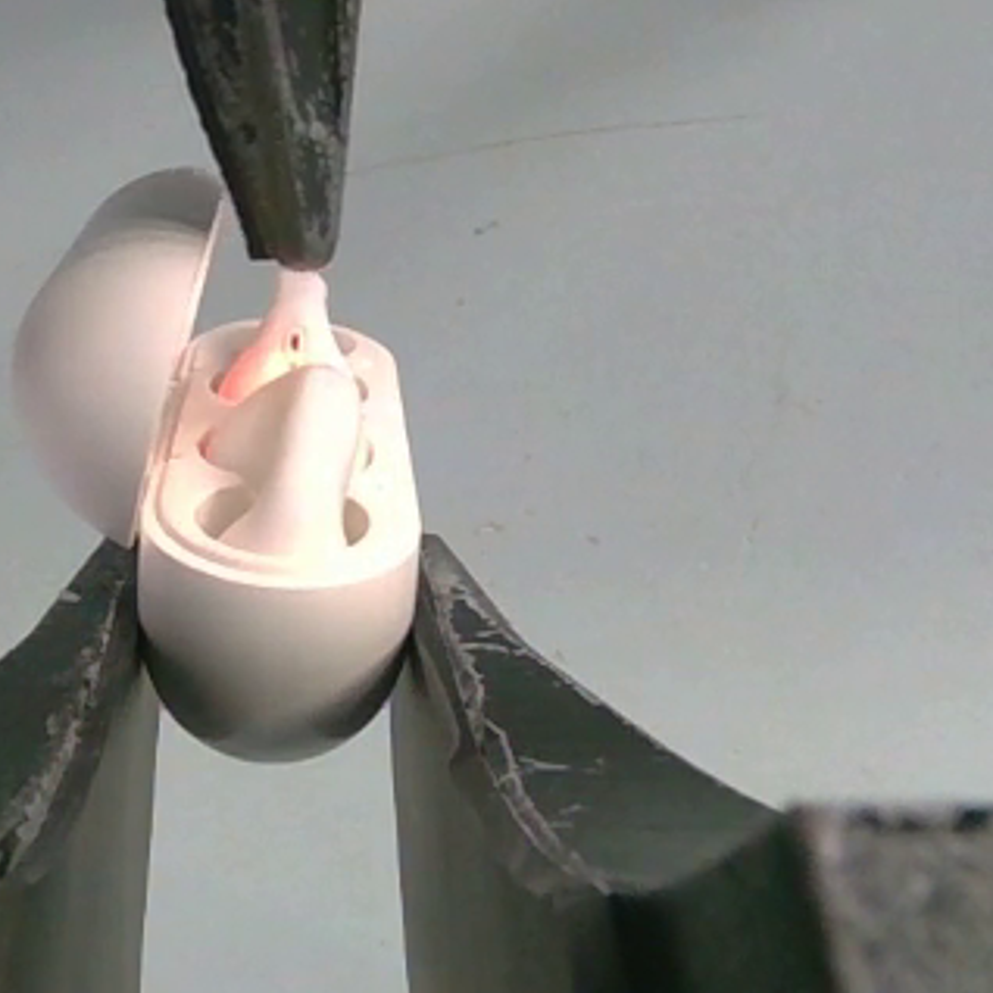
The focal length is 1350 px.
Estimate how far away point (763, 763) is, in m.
0.37
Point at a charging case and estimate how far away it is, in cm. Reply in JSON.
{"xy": [279, 622], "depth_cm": 10.7}
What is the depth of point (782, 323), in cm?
40.4
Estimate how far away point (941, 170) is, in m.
0.41
